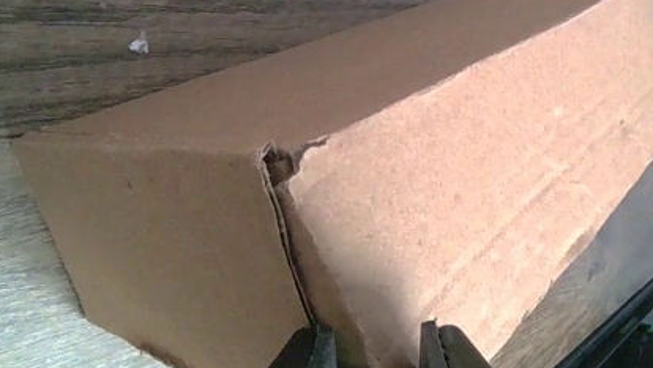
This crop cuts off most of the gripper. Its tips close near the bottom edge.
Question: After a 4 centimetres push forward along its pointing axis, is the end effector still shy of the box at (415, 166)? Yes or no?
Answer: no

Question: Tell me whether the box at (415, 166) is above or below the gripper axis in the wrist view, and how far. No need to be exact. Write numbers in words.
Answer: up: two centimetres

